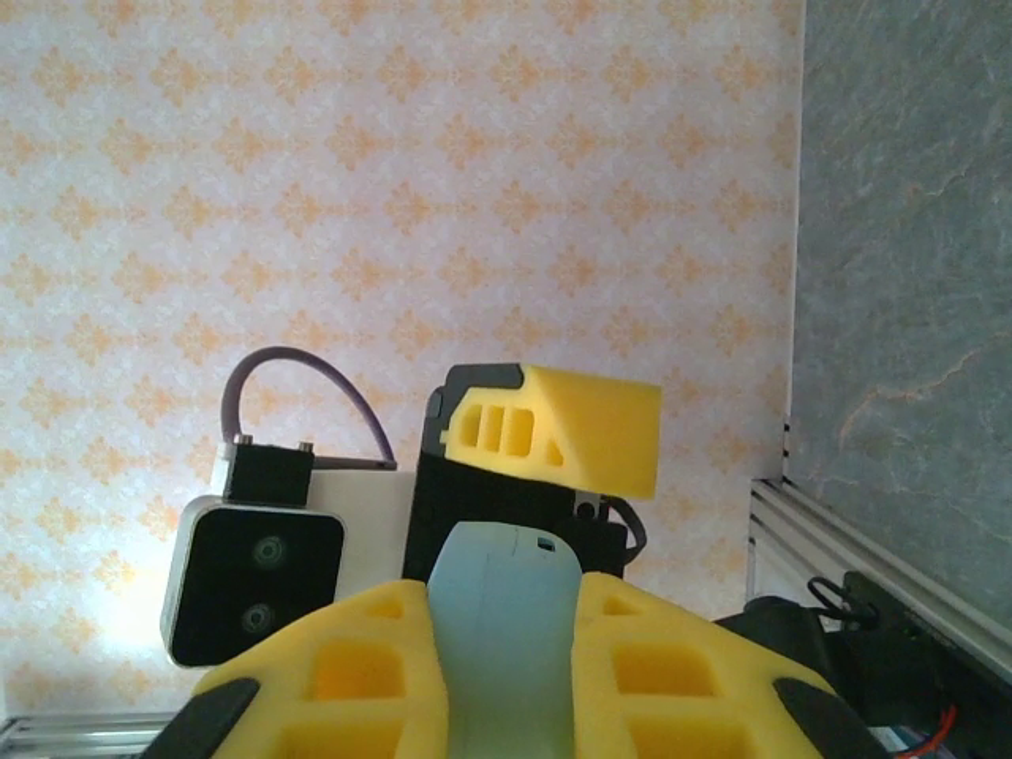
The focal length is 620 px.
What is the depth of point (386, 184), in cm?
68.7
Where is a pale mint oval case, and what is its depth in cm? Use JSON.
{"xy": [503, 584], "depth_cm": 8.6}
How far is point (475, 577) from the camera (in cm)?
8.7
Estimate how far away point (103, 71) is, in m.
0.660
